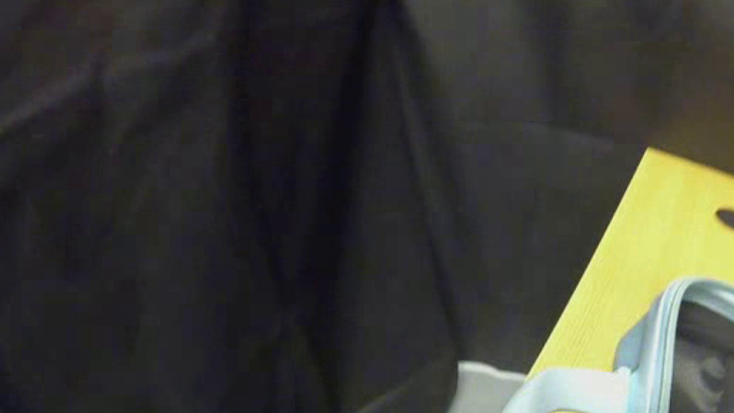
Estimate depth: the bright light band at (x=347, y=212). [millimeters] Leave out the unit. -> not in frame
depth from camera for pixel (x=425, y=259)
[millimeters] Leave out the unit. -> 814
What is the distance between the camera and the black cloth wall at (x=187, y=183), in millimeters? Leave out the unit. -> 437
